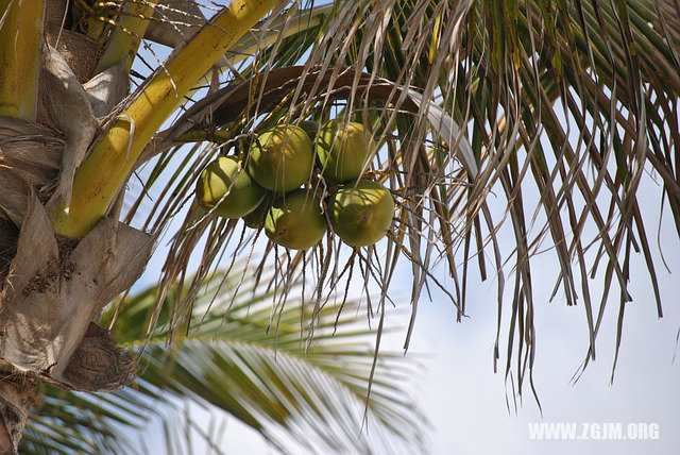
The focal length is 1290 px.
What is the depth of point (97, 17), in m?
4.054
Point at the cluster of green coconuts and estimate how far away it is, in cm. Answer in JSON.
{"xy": [287, 189], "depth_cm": 378.0}
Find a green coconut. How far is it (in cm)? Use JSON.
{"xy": [222, 185], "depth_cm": 379.0}
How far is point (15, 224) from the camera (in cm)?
376.6
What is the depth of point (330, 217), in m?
3.812
